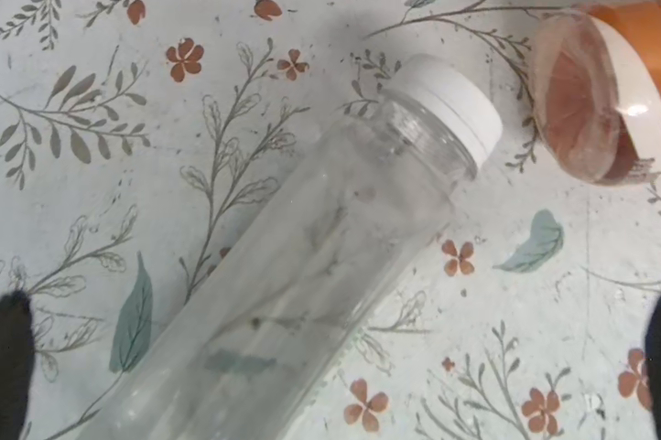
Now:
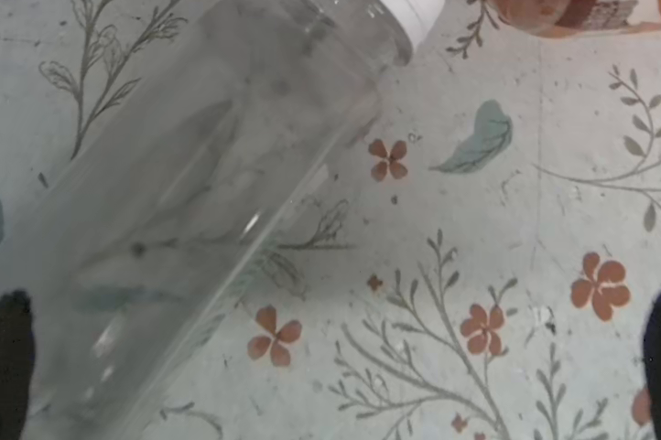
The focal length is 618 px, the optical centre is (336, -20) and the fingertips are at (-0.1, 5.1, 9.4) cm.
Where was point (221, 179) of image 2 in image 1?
[321, 269]
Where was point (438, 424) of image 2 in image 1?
out of view
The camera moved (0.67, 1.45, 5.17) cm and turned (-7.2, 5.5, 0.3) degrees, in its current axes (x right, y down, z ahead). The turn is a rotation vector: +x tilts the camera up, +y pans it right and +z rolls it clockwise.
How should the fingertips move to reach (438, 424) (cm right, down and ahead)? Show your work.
In image 1: out of view, so can't triangulate
Depth by eye ~ 16.4 cm
Right of the camera ~ 2.7 cm
Down from the camera ~ 11.1 cm
From the fingertips = (right, down, depth) - fingertips = (2.7, 11.1, 16.4) - (-0.1, 5.1, 9.4) = (2.8, 6.0, 7.0) cm
Between the fingers? no
